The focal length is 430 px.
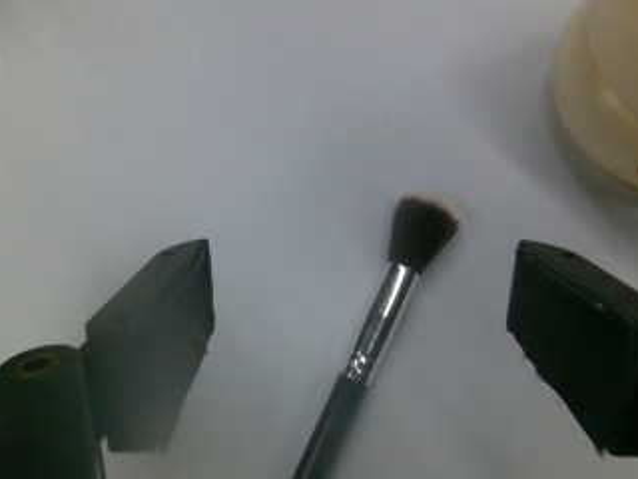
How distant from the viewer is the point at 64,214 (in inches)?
8.26

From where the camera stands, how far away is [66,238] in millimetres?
206

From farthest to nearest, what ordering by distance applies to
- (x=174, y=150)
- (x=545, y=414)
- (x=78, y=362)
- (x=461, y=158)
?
(x=174, y=150), (x=461, y=158), (x=545, y=414), (x=78, y=362)

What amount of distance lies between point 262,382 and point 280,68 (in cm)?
14.9

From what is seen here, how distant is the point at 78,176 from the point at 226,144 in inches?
3.01

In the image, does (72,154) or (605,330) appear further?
(72,154)

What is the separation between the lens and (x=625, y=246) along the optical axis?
169 mm

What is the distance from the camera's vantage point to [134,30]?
23.7 centimetres

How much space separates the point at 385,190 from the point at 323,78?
0.066 metres

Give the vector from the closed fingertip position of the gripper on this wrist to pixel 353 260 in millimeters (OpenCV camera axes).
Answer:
(5, 3, 71)

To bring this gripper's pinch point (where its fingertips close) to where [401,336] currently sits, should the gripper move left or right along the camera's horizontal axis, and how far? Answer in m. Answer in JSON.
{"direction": "right", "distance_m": 0.023}

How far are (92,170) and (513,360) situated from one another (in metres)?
0.209

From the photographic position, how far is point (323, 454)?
0.157 m

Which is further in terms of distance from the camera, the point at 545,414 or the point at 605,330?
the point at 545,414

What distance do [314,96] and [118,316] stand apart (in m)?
0.165

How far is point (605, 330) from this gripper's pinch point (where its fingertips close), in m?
0.057

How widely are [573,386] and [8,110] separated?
28.2 cm

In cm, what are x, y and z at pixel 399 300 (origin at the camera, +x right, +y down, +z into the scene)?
(3.1, 2.4, 16.8)

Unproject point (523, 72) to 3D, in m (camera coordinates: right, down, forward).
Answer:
(0.094, -0.077, 0.197)

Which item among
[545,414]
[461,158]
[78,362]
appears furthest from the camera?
[461,158]

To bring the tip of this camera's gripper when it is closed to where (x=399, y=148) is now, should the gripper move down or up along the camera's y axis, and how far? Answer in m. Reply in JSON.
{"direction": "up", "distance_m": 0.047}

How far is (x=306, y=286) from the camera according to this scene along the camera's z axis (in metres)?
0.183

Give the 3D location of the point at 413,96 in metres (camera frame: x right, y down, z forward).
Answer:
(0.044, -0.067, 0.201)

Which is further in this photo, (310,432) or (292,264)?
(292,264)

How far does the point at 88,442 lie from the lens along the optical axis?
0.164 feet

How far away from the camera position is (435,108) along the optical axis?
0.650ft

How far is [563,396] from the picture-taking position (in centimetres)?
8.3
